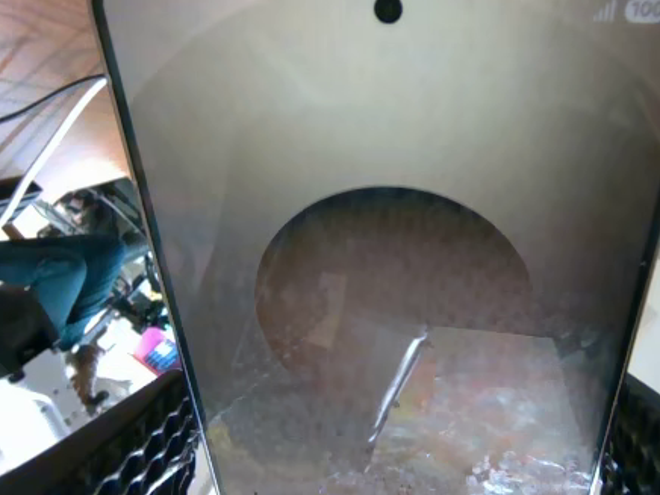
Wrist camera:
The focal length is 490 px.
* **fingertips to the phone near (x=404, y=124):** right: 1 millimeter, up: 54 millimeters, back: 3 millimeters
